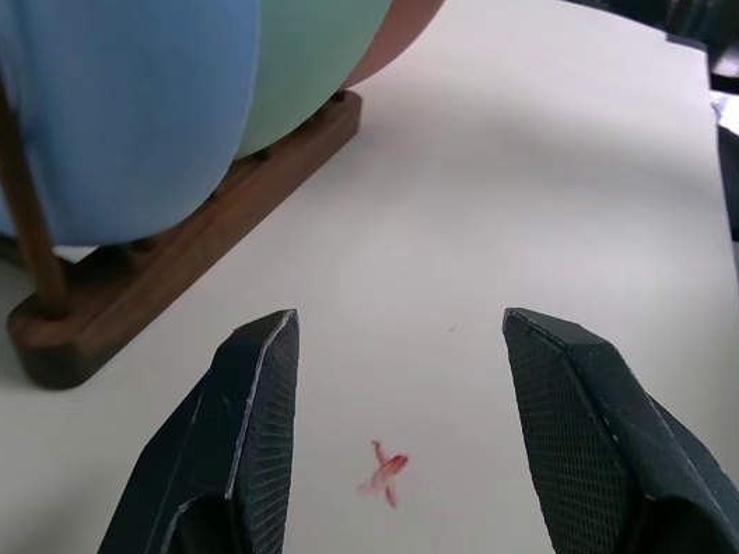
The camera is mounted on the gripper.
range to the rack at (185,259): 18.9 cm
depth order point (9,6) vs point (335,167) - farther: point (335,167)
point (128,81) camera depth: 10.9 cm
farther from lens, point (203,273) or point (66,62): point (203,273)
